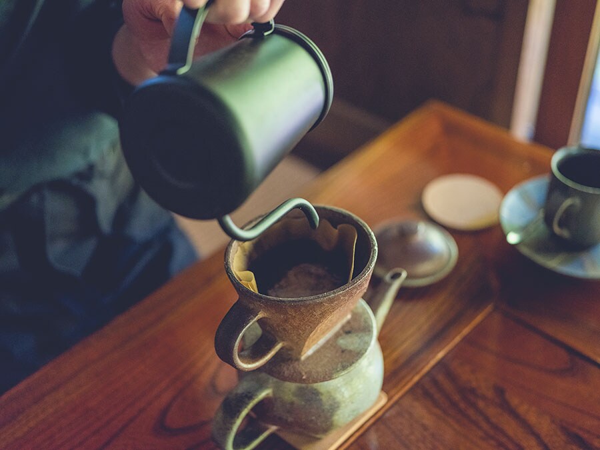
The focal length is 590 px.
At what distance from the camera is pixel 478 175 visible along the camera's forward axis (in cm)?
96

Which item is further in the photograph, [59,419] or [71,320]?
[71,320]

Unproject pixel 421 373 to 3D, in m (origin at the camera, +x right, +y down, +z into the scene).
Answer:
(0.14, 0.17, 0.67)

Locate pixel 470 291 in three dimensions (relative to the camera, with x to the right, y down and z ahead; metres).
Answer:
(0.22, 0.09, 0.77)

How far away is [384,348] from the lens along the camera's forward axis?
0.71 metres

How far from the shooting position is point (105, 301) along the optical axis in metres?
0.97

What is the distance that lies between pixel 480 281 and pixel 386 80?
1.08 metres

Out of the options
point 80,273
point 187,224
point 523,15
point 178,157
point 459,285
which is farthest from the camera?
point 187,224

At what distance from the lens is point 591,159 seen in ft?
2.55

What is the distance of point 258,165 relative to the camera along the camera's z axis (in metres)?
0.39

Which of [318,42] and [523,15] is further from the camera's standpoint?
[318,42]

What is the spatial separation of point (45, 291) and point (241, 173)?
652 mm

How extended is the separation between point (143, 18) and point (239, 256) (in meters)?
0.34

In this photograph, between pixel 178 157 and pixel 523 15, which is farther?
pixel 523 15

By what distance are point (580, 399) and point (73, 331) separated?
0.73 meters

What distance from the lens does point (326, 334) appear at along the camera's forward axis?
1.80ft

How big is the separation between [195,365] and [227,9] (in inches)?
16.2

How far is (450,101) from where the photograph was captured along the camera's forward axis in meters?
1.61

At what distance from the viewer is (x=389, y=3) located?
1591 mm

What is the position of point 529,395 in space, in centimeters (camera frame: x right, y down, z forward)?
(25, 18, 64)

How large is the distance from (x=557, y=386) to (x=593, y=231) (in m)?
0.21

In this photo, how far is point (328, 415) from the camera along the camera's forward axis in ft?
1.80

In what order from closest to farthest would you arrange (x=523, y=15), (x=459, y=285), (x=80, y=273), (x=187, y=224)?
(x=459, y=285)
(x=80, y=273)
(x=523, y=15)
(x=187, y=224)
